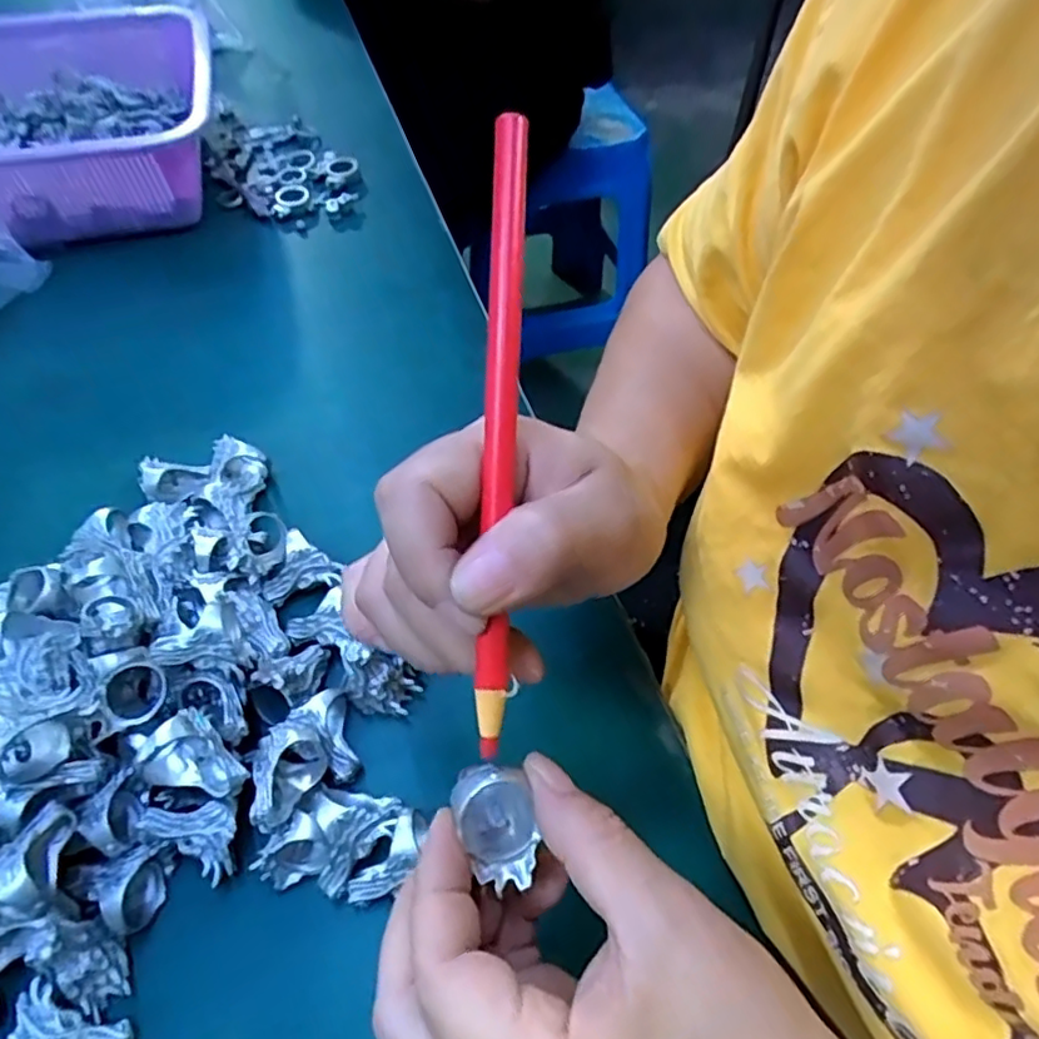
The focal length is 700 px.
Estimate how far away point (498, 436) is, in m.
0.183
